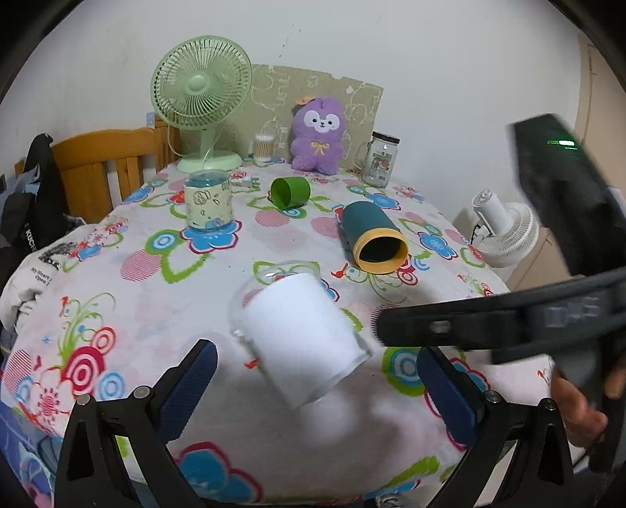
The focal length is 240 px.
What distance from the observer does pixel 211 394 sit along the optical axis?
14.4 centimetres

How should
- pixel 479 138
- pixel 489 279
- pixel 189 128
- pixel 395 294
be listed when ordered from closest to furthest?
pixel 395 294 → pixel 489 279 → pixel 189 128 → pixel 479 138

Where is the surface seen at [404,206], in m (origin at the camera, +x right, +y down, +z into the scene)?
(0.202, -0.150, 0.504)

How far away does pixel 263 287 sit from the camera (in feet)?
0.78

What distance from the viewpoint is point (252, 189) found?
0.43 metres

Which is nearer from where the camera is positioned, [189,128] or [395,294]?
[395,294]

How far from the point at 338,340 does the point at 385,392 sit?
3.25 inches

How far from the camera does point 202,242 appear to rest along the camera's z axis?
0.28 metres

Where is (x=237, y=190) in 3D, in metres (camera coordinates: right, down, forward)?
(-0.146, -0.154, 0.416)

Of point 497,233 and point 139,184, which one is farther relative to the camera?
point 497,233

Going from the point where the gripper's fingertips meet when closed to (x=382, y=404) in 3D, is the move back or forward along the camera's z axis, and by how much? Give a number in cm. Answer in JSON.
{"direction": "forward", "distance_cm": 3.0}

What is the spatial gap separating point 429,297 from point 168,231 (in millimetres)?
353

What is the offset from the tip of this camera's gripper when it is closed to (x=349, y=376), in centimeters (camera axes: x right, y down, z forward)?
(2.7, 4.7, 4.6)

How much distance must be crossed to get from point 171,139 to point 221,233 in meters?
0.46

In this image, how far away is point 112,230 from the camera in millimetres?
260

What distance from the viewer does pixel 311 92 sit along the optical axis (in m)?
0.52

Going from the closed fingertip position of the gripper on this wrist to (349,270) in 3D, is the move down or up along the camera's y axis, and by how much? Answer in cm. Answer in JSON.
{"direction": "up", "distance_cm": 3.7}

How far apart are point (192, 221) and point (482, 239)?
86.3cm

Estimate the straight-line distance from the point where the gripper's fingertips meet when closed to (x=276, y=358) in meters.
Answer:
0.03

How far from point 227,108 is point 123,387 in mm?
499

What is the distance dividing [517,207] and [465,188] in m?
0.23

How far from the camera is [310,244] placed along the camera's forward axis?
0.31 m

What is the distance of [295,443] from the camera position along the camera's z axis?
0.13 m

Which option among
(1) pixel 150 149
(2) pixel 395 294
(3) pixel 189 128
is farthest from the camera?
(1) pixel 150 149

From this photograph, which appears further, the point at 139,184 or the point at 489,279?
the point at 139,184

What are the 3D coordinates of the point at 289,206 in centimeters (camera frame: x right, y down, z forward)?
(-4.1, -10.7, 37.5)

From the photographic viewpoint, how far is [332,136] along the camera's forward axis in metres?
0.53
